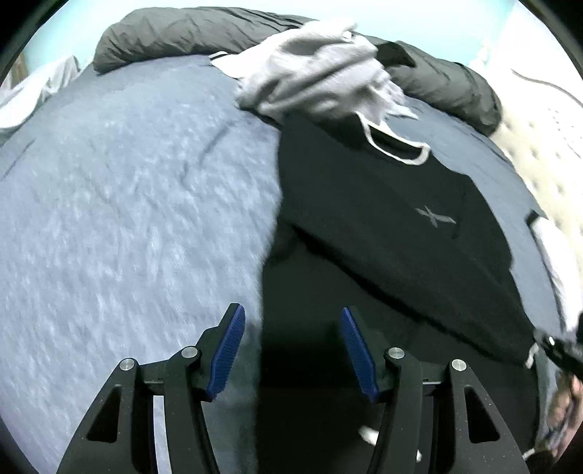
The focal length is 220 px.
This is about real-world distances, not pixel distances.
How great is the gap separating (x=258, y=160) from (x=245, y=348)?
0.199 m

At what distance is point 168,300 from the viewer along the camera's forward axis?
0.149m

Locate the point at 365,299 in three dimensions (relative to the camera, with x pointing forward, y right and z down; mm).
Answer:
(179, 63, 45)

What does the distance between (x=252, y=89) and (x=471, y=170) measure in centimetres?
55.4

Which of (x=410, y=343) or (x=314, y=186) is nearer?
(x=410, y=343)

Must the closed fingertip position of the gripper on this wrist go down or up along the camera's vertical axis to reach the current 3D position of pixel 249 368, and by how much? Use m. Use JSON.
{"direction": "down", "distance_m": 0.053}

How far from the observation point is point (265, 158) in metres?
0.247

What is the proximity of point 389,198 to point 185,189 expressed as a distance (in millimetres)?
220

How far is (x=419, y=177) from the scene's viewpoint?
0.294 metres

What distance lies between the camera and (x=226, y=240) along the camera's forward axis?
18.3 centimetres

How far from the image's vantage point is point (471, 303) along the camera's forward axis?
7.34 inches

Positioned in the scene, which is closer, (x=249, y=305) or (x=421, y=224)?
(x=249, y=305)

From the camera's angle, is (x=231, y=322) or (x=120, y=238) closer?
(x=231, y=322)

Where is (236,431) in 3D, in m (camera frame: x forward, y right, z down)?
(0.115, -0.039, 0.132)

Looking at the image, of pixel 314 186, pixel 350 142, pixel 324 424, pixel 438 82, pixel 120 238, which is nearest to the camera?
pixel 324 424

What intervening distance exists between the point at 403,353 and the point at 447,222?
0.269m

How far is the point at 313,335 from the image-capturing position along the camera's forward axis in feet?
0.508

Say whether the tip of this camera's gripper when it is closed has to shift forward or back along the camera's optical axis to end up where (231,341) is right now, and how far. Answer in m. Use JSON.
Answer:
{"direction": "back", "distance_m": 0.038}

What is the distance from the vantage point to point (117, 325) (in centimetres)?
12.6

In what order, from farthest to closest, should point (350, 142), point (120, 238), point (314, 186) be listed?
point (350, 142) > point (314, 186) > point (120, 238)

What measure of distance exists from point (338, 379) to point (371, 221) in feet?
0.482

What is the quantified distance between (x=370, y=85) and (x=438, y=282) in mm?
290

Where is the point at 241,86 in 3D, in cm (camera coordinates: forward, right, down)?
(27.6, -7.9, -24.8)

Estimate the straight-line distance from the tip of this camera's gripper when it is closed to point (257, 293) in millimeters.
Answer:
47

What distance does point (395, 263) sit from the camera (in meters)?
0.190

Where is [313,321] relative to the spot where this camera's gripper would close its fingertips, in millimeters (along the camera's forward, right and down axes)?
(30, 17, 21)

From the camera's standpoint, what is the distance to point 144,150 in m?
0.218
